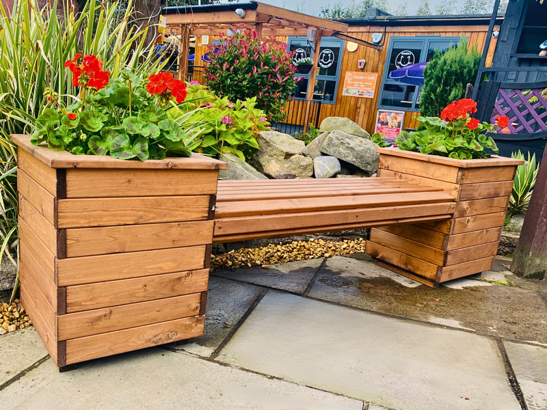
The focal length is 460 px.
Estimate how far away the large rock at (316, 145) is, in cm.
514.1
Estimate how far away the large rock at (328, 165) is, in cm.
470.3
